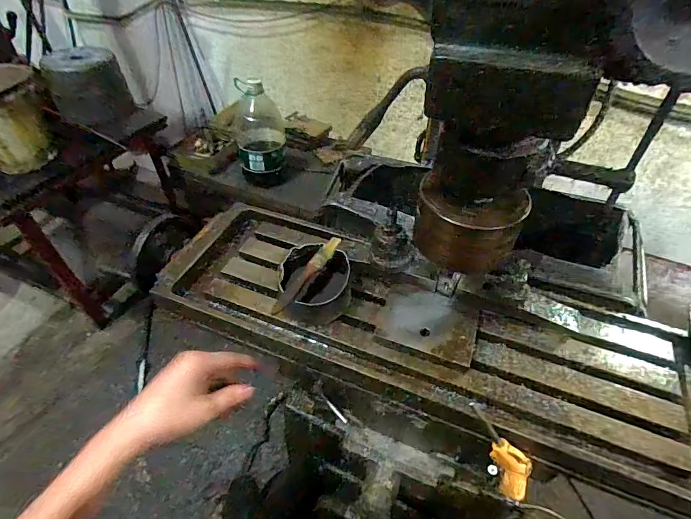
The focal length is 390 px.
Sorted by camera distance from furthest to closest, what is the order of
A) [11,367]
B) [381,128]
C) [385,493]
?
[381,128] > [11,367] > [385,493]

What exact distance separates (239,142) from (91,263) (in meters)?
0.817

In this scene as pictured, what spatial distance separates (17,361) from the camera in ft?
4.399

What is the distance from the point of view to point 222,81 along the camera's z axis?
1994 mm

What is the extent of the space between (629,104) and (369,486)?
1.418 metres

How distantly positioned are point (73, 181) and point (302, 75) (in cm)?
102.3

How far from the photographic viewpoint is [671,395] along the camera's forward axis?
48.6 cm

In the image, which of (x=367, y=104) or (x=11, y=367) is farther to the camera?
(x=367, y=104)

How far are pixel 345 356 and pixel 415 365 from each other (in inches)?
3.65

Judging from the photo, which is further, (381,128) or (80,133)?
(381,128)

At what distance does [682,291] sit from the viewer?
1.644 m

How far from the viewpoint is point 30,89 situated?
106.9cm

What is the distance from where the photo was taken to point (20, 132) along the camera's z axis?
1.097m

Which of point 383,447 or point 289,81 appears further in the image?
point 289,81

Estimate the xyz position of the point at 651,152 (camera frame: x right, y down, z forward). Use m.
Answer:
(1.043, -0.363, 1.320)

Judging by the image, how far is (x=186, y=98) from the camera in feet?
6.662

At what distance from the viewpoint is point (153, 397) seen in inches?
13.58

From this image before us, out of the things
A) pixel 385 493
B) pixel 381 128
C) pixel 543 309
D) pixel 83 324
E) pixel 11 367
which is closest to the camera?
pixel 543 309

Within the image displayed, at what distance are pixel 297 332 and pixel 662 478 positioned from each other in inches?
18.12

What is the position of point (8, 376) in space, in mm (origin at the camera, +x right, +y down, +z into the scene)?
(-1147, 396, 1321)

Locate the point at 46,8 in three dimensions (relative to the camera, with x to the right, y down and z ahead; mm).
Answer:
(-1432, -1203, 1860)

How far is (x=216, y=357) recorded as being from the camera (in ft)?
1.265

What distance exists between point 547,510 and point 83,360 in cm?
165.4
